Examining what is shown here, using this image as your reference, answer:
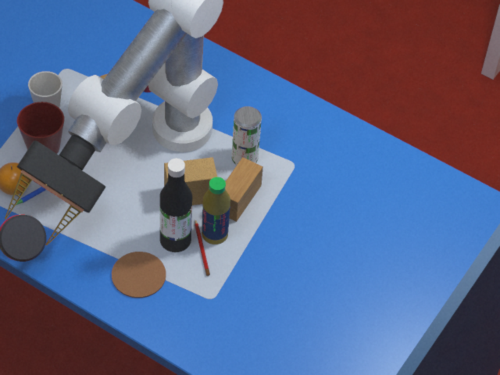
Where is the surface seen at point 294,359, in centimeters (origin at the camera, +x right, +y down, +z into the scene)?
(8.1, 31.0, 256.0)

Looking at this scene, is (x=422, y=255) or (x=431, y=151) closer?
(x=422, y=255)

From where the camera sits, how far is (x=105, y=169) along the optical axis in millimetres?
2798

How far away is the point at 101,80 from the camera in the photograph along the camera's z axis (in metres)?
2.62

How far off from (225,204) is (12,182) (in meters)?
0.42

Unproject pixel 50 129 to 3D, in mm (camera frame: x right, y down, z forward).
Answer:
(-396, -116, 2824)

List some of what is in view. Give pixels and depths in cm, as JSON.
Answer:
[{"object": "can", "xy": [22, 237], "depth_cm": 255.8}, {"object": "block", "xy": [243, 186], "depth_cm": 270.9}]

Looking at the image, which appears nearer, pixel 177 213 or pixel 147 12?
pixel 177 213

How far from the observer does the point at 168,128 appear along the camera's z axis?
2822mm

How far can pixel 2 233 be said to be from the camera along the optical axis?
2.55 m

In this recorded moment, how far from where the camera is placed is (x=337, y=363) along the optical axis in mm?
2559

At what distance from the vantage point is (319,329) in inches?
102.39

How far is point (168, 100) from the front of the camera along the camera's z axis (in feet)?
8.99

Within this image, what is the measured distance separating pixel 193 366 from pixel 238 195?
0.35m

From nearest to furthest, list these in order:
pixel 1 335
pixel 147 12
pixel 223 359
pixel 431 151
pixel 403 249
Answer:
pixel 223 359 < pixel 403 249 < pixel 147 12 < pixel 1 335 < pixel 431 151

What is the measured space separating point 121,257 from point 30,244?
0.19m

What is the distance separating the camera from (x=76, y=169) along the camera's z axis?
2.58 m

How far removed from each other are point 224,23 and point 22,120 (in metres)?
1.41
